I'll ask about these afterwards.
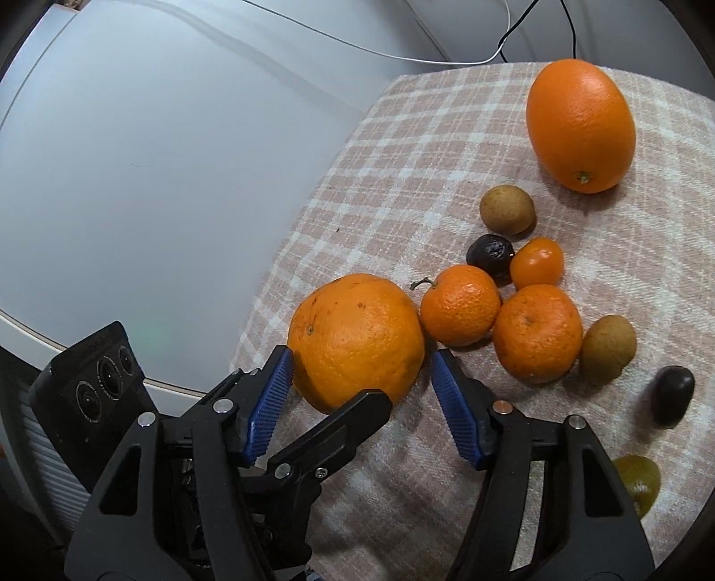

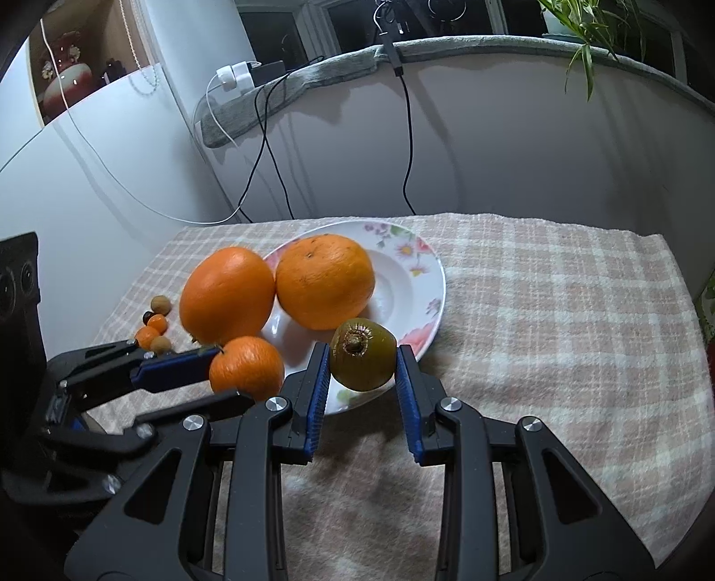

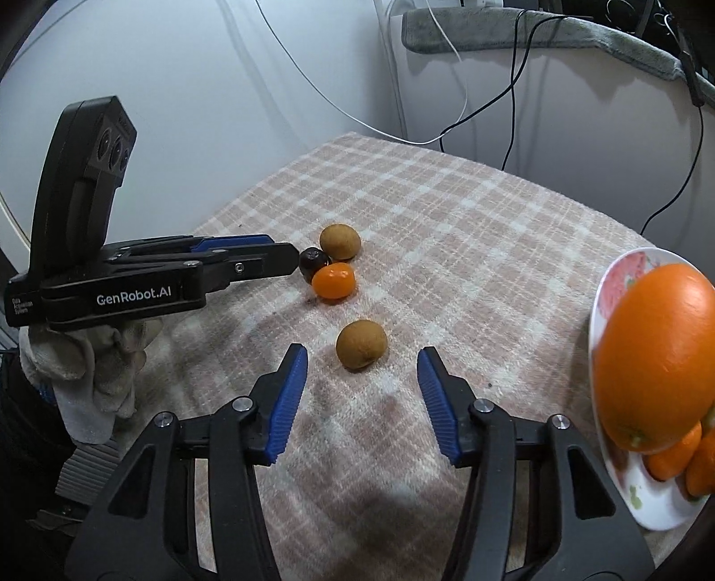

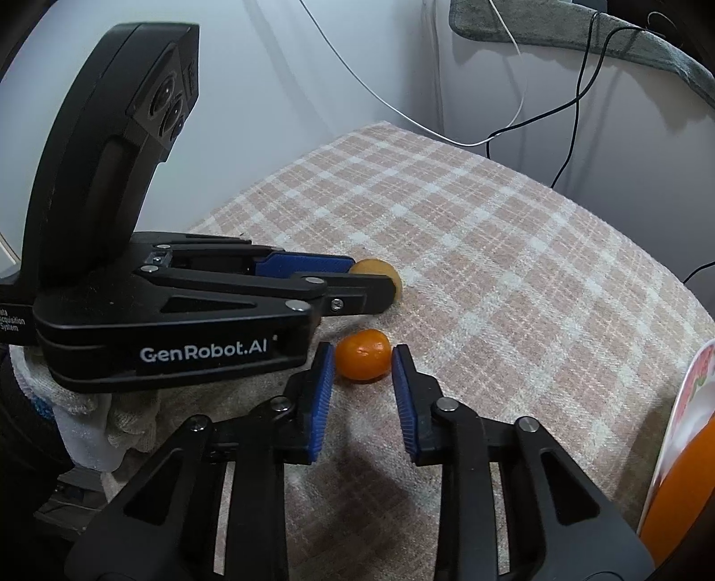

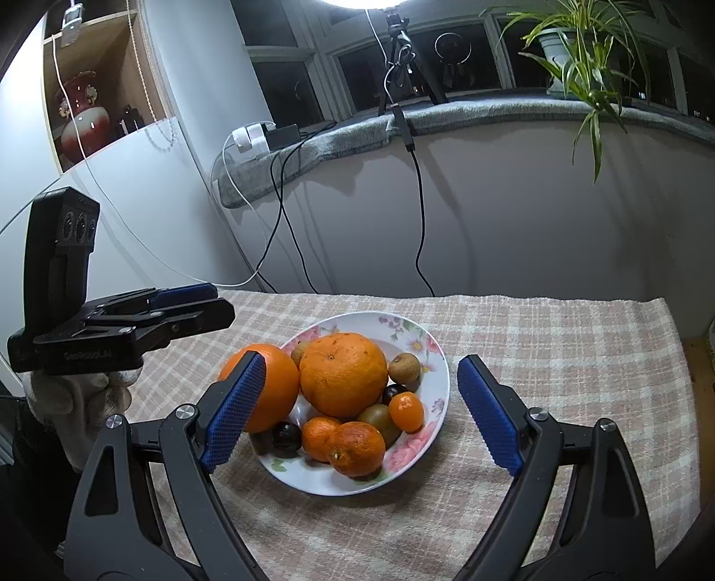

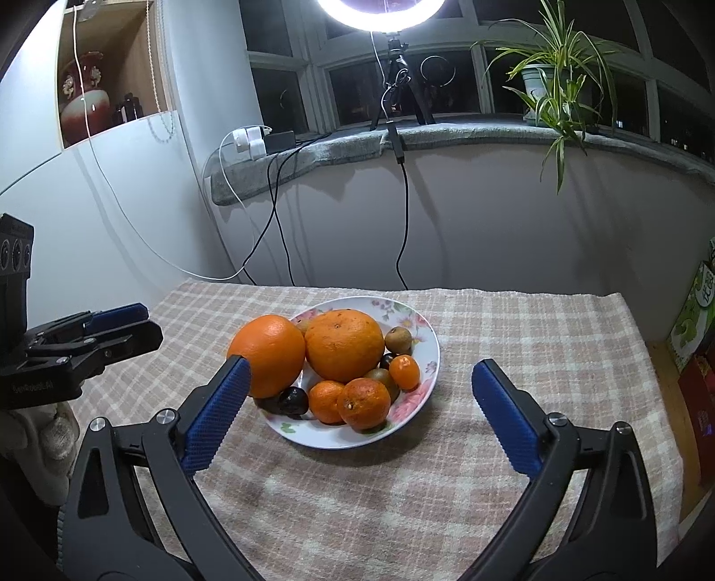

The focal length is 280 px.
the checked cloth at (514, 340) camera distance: 252 mm
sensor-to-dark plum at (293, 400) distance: 206 mm
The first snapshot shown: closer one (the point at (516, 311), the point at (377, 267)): The point at (516, 311)
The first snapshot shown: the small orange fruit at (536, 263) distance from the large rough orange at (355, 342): 82 mm
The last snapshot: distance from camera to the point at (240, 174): 511 mm
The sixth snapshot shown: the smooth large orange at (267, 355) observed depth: 196 mm
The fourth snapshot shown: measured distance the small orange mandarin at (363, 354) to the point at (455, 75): 429 mm
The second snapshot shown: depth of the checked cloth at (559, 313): 163 mm
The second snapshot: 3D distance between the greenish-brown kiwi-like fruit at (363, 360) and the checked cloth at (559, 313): 156 mm
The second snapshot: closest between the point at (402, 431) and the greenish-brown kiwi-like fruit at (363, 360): The greenish-brown kiwi-like fruit at (363, 360)
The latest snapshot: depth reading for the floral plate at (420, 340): 250 mm
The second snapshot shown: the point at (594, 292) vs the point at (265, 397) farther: The point at (594, 292)
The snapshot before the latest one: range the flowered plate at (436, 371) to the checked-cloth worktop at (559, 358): 119 mm
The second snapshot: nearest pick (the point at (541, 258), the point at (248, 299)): The point at (248, 299)
